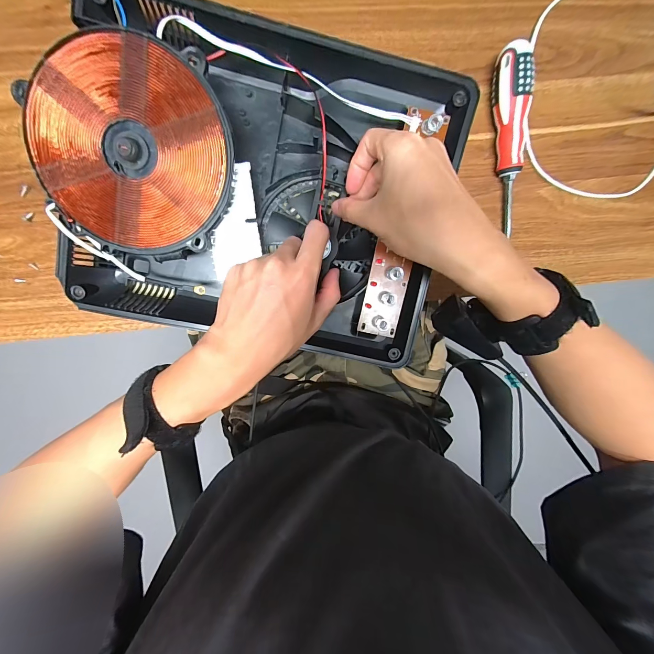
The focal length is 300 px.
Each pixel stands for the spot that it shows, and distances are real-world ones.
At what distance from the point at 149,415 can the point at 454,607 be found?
246 millimetres

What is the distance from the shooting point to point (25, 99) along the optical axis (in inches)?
8.88

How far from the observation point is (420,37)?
0.310 m

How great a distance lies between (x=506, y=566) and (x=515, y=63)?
0.440m

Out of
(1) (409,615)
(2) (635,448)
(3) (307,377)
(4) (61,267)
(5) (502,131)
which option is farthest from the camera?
(3) (307,377)

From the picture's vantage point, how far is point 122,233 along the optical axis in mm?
255

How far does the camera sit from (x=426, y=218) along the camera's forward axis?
199mm

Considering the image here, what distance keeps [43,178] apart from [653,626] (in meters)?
0.525

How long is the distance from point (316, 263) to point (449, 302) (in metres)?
0.124

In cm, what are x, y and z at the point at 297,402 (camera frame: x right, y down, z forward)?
(-4.8, 12.6, 49.2)

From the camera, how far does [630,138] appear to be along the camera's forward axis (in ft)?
1.107

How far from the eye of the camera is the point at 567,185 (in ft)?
1.134

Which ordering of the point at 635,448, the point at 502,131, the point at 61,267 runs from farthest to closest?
the point at 502,131 → the point at 61,267 → the point at 635,448

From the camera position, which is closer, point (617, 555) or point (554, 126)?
point (617, 555)

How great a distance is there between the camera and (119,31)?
219 mm

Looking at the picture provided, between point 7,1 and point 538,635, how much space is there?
2.172 feet

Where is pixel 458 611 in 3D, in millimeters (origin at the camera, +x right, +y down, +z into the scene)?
(85, 184, 192)

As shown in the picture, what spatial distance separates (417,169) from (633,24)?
0.376 metres

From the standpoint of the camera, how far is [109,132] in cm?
23.5

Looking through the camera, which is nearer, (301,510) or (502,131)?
(301,510)

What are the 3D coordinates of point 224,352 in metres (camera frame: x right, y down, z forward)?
(-0.079, 0.020, 0.226)

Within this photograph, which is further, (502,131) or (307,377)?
(307,377)

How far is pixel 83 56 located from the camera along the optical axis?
221mm
